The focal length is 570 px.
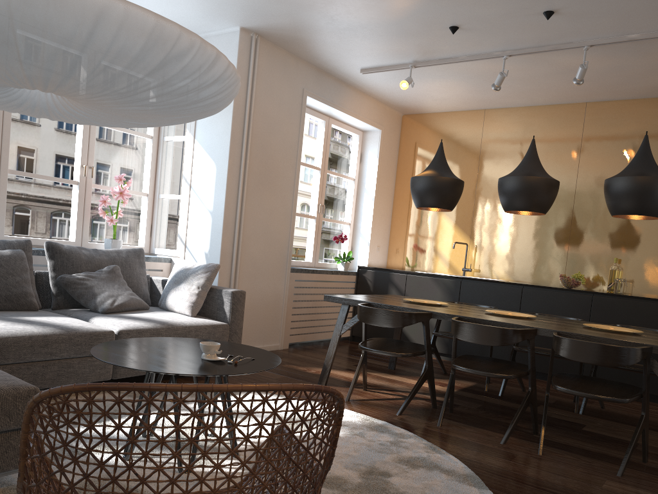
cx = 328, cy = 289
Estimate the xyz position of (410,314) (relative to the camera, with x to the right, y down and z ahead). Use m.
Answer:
(0.52, 0.16, 3.65)

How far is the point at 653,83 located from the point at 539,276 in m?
2.07

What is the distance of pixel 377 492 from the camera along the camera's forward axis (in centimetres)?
241

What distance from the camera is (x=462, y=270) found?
6.42 meters

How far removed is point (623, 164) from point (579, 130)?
0.57 meters

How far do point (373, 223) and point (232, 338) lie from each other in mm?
3014

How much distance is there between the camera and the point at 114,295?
13.1ft

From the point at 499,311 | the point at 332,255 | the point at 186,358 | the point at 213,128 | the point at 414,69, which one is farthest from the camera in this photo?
the point at 332,255

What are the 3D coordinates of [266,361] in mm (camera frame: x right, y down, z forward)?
(-285, 328, 2614)

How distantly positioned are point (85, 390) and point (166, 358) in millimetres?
1433

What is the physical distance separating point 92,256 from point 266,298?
1681mm

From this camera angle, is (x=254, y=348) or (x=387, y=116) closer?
(x=254, y=348)

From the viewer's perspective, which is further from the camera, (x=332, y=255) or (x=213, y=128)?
(x=332, y=255)

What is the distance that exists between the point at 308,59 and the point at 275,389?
4821 mm

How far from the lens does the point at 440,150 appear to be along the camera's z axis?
4356 millimetres

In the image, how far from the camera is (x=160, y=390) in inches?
42.1

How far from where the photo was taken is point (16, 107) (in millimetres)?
2275

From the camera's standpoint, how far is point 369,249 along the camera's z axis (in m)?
6.76

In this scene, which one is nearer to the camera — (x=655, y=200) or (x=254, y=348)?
(x=254, y=348)

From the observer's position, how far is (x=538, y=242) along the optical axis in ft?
20.0

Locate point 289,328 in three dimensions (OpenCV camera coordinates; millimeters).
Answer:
(-397, 387, 5711)

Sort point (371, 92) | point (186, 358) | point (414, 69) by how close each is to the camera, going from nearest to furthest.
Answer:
point (186, 358) < point (414, 69) < point (371, 92)

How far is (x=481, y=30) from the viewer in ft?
14.2
